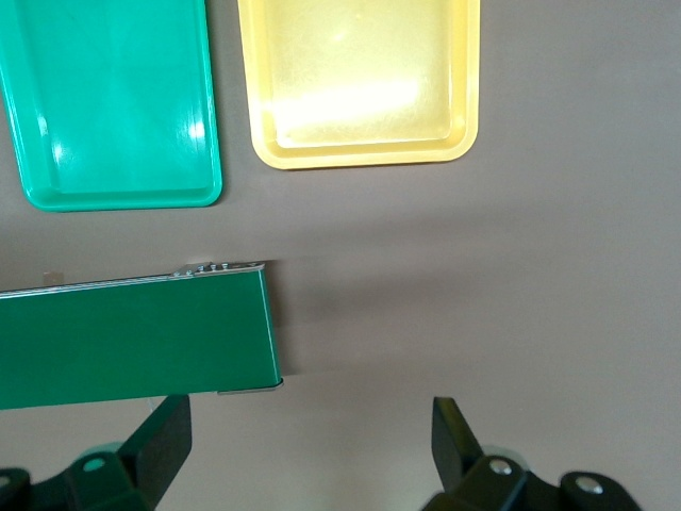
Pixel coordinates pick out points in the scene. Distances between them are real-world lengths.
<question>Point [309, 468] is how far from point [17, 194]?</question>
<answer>About 56.1cm.</answer>
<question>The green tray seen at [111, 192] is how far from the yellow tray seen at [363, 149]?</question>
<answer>About 33.1cm.</answer>
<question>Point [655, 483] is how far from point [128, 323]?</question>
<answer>About 78.2cm.</answer>
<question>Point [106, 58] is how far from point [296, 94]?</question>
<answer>About 23.5cm.</answer>
